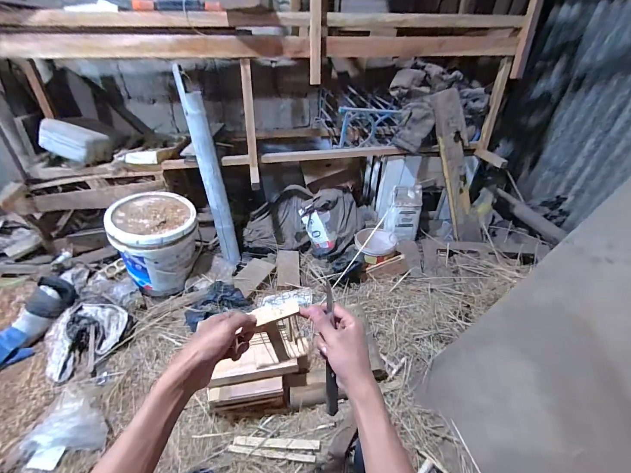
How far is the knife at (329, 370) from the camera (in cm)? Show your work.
Opposite edges: (329, 280), (330, 416)
True span across the line of sight: about 19.7 cm
Apparent span = sqrt((330 - 329)^2 + (416 - 280)^2) = 136 px
Focal length: about 290 px
Depth = focal length * true span / apparent span = 290 * 19.7 / 136 = 42.0 cm
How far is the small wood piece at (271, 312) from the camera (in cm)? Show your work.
Opposite edges: (255, 318), (298, 305)
True span across the line of sight: about 6.8 cm
Apparent span = sqrt((298 - 255)^2 + (318 - 305)^2) = 45 px
Depth = focal length * true span / apparent span = 290 * 6.8 / 45 = 43.8 cm
